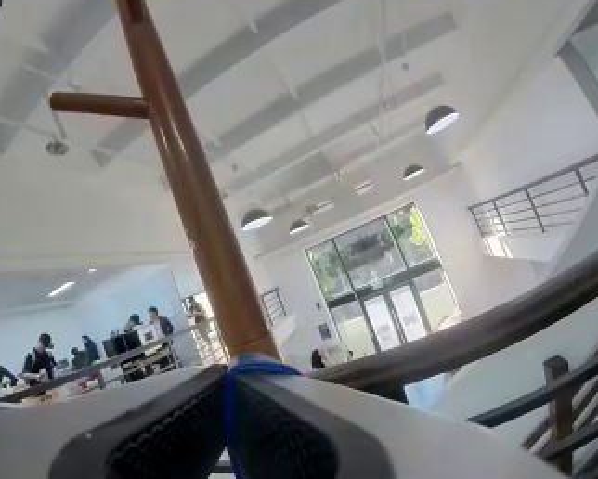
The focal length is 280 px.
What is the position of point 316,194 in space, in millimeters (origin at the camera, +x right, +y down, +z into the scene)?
(432, -1074, 6683)

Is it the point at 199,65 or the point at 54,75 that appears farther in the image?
the point at 199,65

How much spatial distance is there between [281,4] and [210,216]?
3436 millimetres

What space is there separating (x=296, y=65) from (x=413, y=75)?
2.107 meters

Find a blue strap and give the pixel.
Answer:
[268, 368]

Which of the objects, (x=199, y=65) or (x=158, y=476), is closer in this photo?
(x=158, y=476)

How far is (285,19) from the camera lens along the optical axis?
2.689m

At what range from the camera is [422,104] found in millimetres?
4974

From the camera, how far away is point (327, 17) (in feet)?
9.367

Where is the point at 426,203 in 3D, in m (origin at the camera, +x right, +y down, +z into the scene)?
(2.875, -0.793, 6.279)

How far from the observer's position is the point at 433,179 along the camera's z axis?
624.7 cm

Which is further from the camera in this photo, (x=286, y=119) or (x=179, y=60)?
(x=286, y=119)

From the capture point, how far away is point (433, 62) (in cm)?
403.3

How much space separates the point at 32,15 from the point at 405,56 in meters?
4.574

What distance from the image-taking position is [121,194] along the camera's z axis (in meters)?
3.907

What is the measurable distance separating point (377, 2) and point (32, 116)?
13.618 ft

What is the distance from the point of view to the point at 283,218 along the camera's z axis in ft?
21.978

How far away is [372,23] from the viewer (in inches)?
123.71
